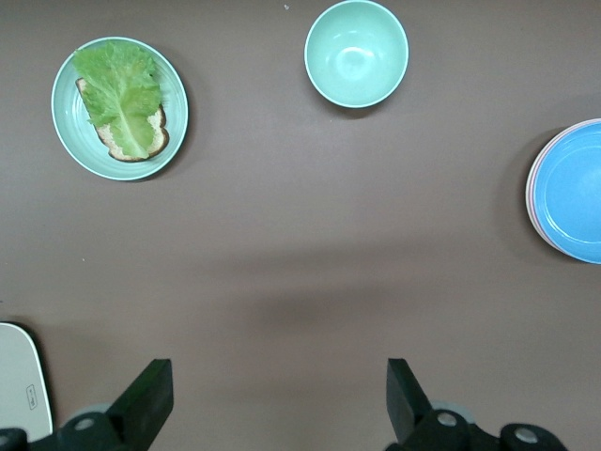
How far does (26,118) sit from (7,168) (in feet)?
0.275

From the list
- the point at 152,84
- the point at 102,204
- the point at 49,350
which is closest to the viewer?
the point at 152,84

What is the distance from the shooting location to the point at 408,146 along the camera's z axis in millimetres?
533

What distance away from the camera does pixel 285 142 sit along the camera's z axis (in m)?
0.539

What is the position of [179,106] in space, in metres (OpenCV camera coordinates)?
(-0.180, -0.179, 0.528)

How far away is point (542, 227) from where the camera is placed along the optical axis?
1.707 ft

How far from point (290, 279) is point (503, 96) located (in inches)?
16.20

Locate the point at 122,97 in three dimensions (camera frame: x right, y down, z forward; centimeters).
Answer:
(-25.5, -18.6, 50.9)

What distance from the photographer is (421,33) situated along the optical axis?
51.2 cm

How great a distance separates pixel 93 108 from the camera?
52.3 centimetres

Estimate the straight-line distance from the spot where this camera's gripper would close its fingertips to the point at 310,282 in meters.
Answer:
0.402

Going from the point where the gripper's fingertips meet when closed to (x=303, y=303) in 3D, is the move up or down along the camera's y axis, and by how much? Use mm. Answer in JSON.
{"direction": "down", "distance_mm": 53}

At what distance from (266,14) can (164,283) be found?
0.431m

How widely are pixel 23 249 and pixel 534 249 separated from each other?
801mm

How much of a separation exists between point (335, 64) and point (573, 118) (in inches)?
13.82

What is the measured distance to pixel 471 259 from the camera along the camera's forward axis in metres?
0.553

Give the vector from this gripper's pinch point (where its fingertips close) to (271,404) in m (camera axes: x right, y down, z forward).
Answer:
(-0.042, 0.226, 0.433)

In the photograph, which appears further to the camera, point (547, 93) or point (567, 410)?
point (567, 410)

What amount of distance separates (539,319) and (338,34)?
0.523m

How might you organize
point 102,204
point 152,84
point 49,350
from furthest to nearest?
point 49,350 > point 102,204 > point 152,84

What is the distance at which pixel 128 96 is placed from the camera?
510 mm

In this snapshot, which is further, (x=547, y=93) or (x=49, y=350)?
(x=49, y=350)

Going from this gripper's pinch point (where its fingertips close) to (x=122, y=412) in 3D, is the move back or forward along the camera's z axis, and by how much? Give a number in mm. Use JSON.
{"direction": "back", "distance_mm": 50}

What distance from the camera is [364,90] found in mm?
511

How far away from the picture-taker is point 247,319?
578 mm

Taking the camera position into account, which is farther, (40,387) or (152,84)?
(40,387)

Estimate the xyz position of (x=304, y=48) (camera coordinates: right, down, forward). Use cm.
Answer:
(0.2, -23.6, 47.1)
